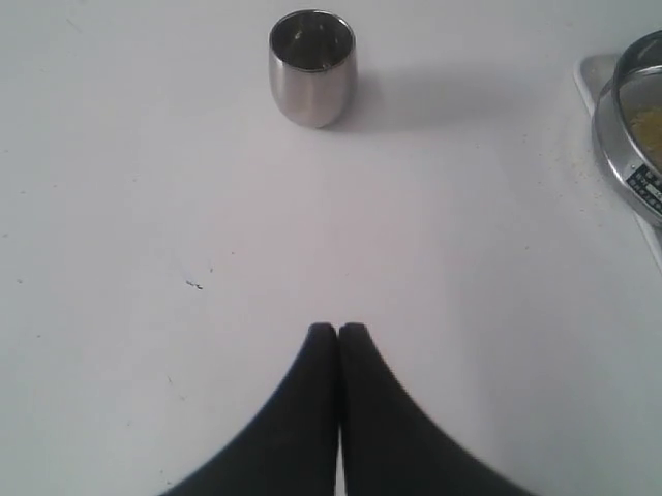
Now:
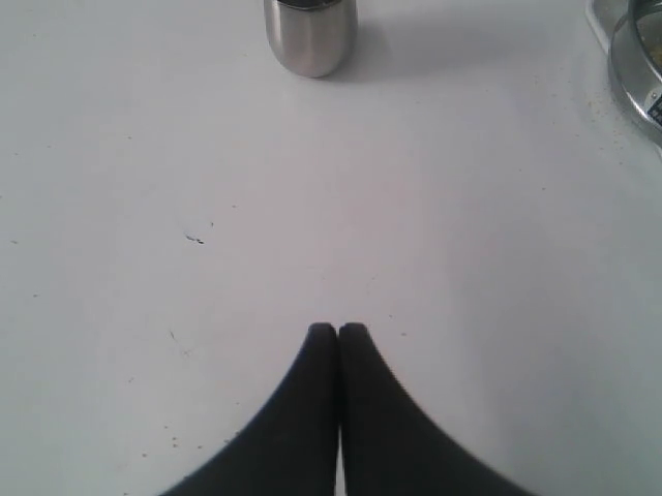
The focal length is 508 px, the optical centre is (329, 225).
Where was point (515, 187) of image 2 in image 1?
[500, 245]
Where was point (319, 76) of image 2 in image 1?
[320, 127]
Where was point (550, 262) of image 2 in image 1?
[530, 322]
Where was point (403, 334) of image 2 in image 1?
hidden
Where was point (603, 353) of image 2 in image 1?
[575, 413]
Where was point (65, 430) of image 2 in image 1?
[65, 472]
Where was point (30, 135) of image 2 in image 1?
[37, 174]
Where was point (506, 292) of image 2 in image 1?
[487, 350]
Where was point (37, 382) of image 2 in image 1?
[39, 424]
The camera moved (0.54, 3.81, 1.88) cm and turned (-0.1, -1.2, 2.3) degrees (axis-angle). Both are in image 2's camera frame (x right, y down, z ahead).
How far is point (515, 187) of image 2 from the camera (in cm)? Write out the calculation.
In image 1: (500, 245)
Lens distortion: small
With the camera's turn undone = (500, 245) rotated by (0.1, 1.2, -2.3) degrees = (513, 237)
Disparity in y = 237 - 187 = 50 px
Pixels from centre = 237 - 225 = 12 px
Depth = (focal length * move down - pixels from centre * move ahead) / disparity = (508 * 3.81 - 12 * 1.88) / 50 = (1935.48 - 22.56) / 50 = 1912.92 / 50 = 38.3 cm
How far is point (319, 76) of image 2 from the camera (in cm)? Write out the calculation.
In image 1: (320, 127)
Lens distortion: small
With the camera's turn undone = (320, 127) rotated by (0.1, 1.2, -2.3) degrees = (327, 126)
Disparity in y = 126 - 76 = 50 px
Pixels from centre = 126 - 225 = -99 px
Depth = (focal length * move down - pixels from centre * move ahead) / disparity = (508 * 3.81 - (-99) * 1.88) / 50 = (1935.48 - (-186.12)) / 50 = 2121.6 / 50 = 42.4 cm
